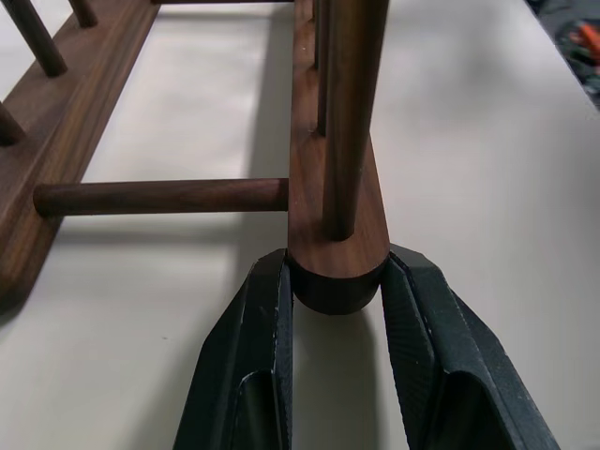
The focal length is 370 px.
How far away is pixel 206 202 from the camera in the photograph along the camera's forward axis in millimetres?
105

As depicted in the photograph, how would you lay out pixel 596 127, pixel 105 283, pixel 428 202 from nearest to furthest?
pixel 105 283
pixel 428 202
pixel 596 127

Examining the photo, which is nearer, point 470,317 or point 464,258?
point 470,317

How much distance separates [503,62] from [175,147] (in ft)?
0.542

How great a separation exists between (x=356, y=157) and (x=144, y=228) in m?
0.078

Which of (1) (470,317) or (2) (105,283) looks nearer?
(1) (470,317)

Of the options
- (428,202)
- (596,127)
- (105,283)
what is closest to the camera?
(105,283)

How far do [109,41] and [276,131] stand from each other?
0.086 metres

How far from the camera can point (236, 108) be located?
15.5 centimetres

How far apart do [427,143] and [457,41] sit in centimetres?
8.9

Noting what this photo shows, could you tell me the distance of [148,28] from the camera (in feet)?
0.629

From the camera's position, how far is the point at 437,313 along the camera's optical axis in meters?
0.067

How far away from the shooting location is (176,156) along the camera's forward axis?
13.9 centimetres

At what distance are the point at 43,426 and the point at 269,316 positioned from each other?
0.064 metres

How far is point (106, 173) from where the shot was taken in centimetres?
13.4

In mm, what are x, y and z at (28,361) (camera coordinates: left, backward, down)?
(69, -94, 35)

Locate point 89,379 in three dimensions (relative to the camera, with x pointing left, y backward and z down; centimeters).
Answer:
(5.2, -9.2, 3.8)

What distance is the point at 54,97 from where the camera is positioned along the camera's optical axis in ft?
0.435

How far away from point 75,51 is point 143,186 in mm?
93

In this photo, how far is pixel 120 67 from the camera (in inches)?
6.42

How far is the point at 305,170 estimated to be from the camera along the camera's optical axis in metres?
0.101

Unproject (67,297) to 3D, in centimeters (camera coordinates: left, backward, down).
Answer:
(6.5, -10.4, 2.0)

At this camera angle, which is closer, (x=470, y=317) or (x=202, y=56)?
(x=470, y=317)
